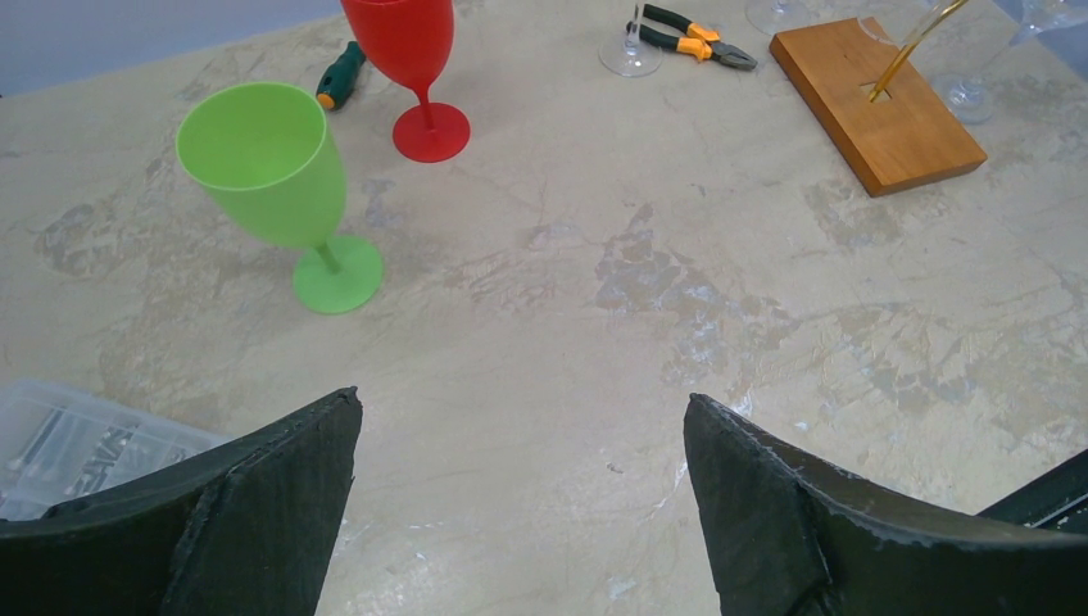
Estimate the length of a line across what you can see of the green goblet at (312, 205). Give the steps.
Physical size ≈ 18.0 cm
Opposite edges: (214, 94), (380, 281)
Size in pixels = sqrt((380 - 214)^2 + (281 - 94)^2) = 250 px
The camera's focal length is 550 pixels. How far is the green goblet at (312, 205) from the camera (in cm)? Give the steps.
Distance from the camera = focal length * physical size / size in pixels = 550 * 18.0 / 250 = 39.6 cm
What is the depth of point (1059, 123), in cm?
57.0
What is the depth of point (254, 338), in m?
0.436
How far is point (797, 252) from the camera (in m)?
0.490
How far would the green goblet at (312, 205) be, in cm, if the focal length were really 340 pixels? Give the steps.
Distance from the camera = focal length * physical size / size in pixels = 340 * 18.0 / 250 = 24.5 cm
